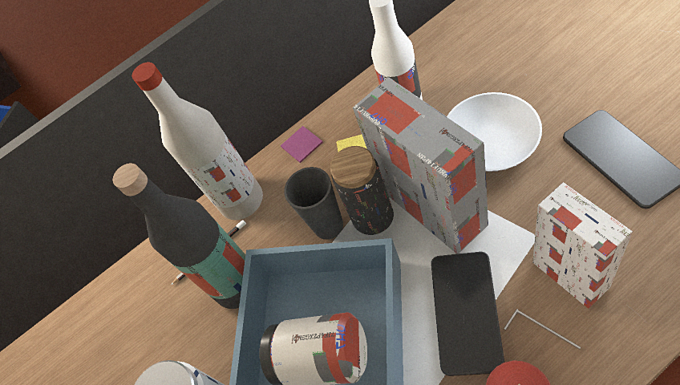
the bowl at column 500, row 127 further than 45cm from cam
Yes

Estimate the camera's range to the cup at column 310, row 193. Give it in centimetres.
Roughly 83.2cm

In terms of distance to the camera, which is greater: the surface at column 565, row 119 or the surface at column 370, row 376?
The surface at column 565, row 119

